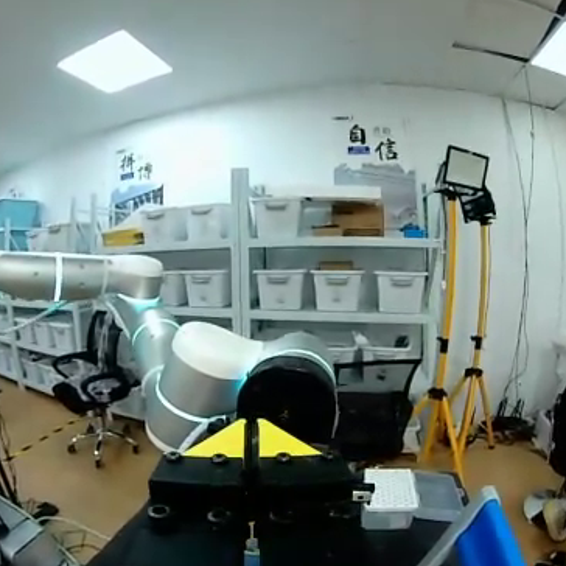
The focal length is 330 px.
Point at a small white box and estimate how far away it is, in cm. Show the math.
Location: (280, 286)
Edge pixels: (258, 290), (302, 290)
Size in the image = 302 - 258 = 44 px
Real size ≈ 24.8 cm
Distance = focal length × real size / size in the image = 330 × 24.8 / 44 = 186.0 cm
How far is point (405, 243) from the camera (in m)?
1.60
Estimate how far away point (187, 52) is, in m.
1.64
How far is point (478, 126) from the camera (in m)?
1.77
